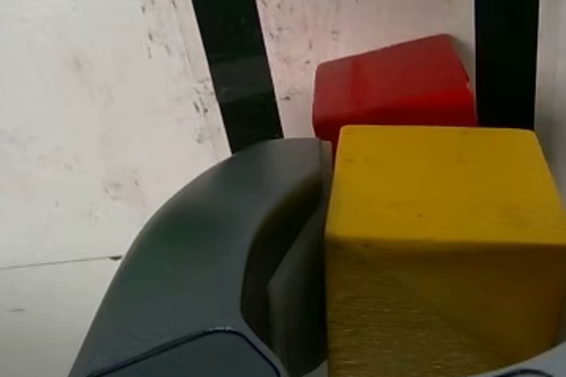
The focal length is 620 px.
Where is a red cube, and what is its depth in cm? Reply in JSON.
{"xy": [393, 91], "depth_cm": 15.0}
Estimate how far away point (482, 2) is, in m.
0.169
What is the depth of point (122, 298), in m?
0.082
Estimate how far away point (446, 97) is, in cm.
14.3
